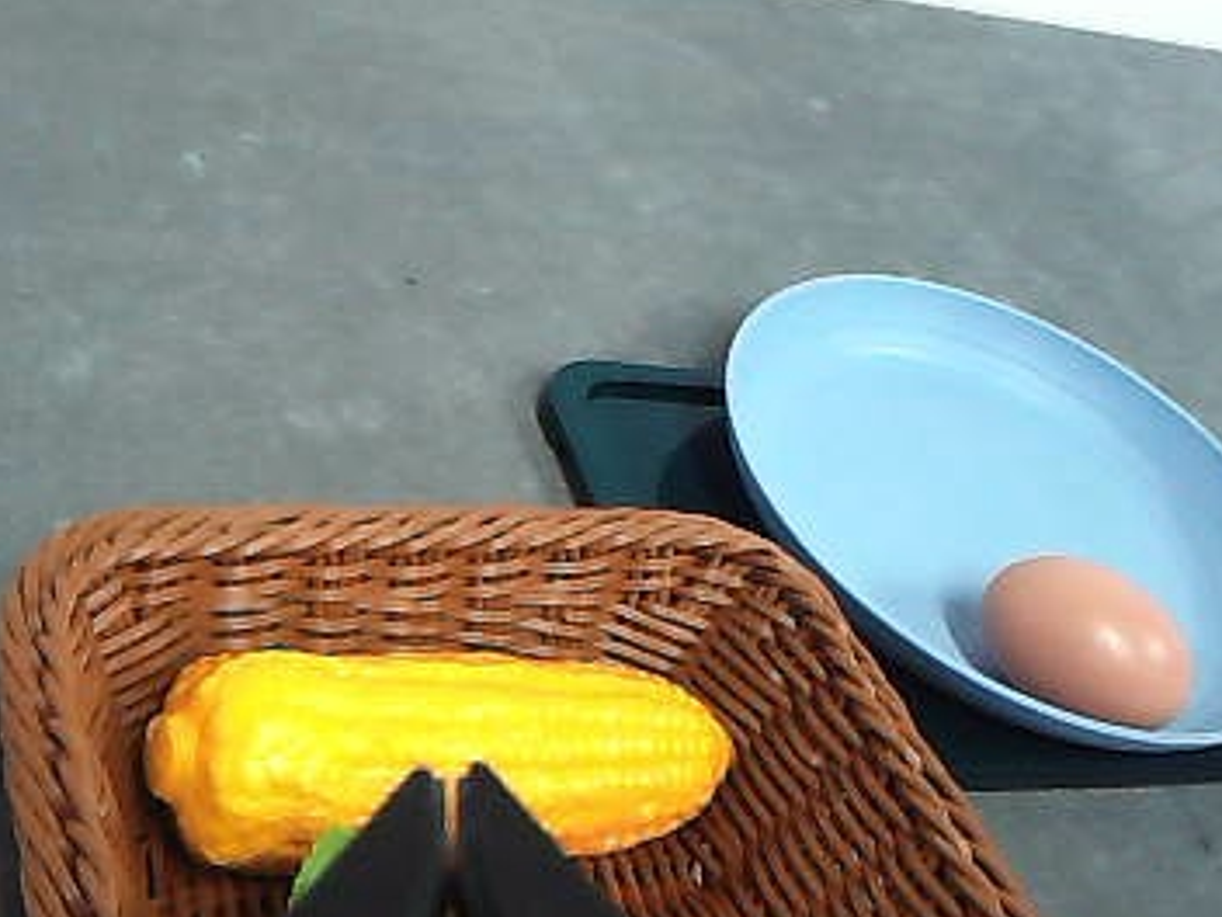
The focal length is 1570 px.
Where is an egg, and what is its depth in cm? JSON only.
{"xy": [1077, 633], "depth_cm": 45.8}
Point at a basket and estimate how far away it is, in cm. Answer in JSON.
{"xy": [838, 911], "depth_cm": 35.1}
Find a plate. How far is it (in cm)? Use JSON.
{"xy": [932, 435], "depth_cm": 56.7}
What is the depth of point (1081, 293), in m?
0.702
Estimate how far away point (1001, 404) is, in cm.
59.1
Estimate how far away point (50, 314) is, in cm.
48.0
